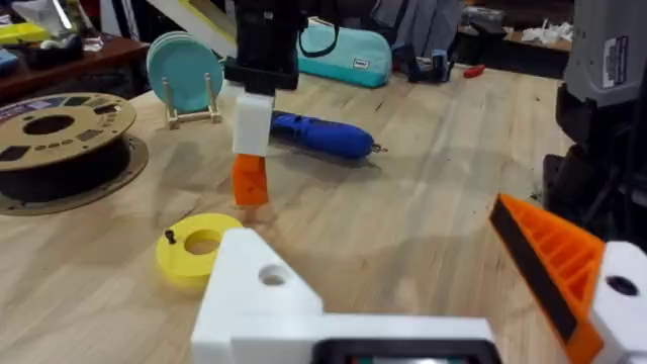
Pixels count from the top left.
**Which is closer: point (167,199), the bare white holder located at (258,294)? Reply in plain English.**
The bare white holder located at (258,294).

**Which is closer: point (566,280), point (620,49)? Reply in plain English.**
Point (566,280).

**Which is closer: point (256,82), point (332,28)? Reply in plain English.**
Point (256,82).

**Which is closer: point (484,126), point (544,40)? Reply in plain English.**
Point (484,126).

